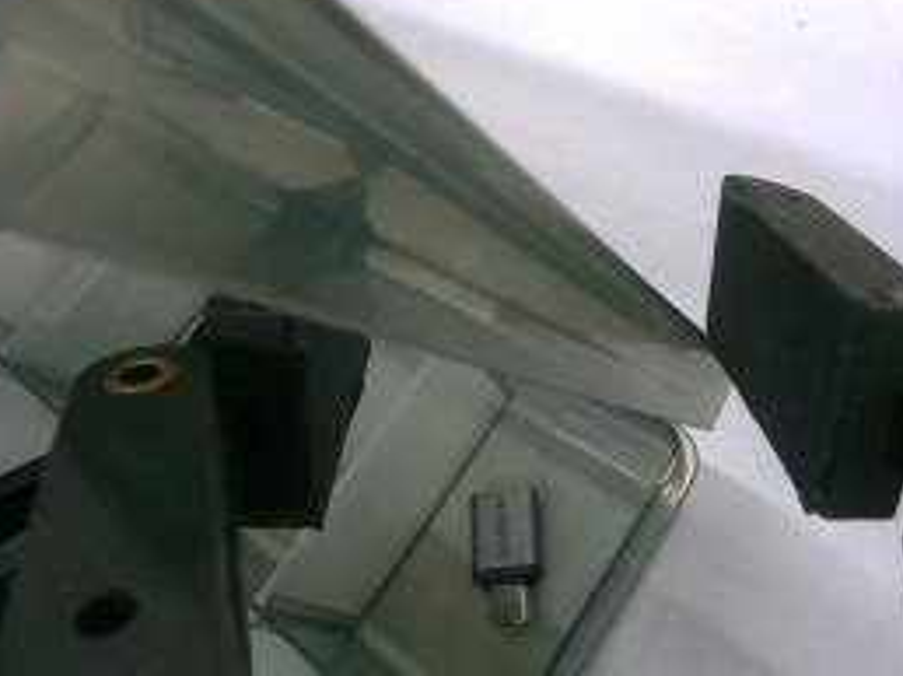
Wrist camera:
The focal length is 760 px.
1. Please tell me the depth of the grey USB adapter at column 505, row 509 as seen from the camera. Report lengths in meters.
around 0.162 m
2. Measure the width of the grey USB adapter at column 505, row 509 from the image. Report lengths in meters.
around 0.014 m
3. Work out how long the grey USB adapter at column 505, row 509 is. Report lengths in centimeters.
around 2.6 cm
